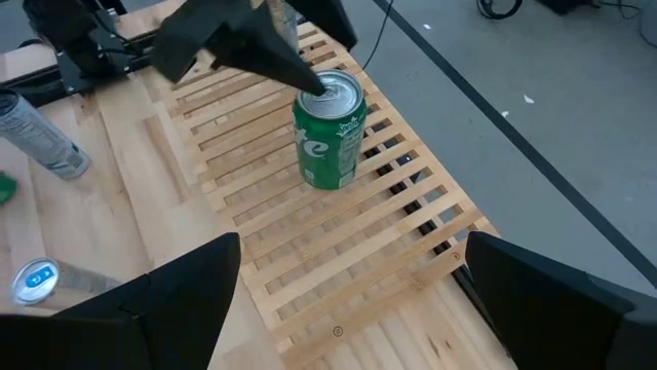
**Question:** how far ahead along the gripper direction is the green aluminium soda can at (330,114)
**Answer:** The green aluminium soda can at (330,114) lies ahead of the gripper tips, along the gripper axis, by 18 cm.

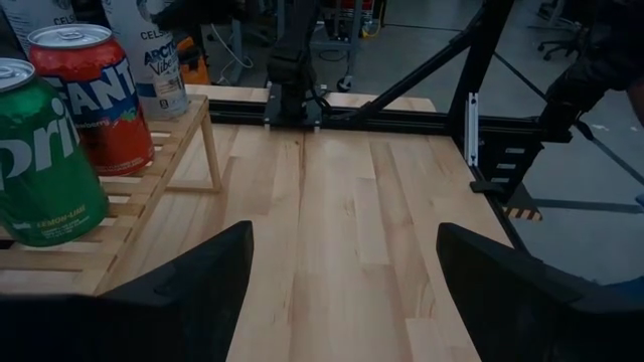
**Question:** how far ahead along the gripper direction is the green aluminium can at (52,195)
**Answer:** The green aluminium can at (52,195) lies ahead of the gripper tips, along the gripper axis, by 10 cm.

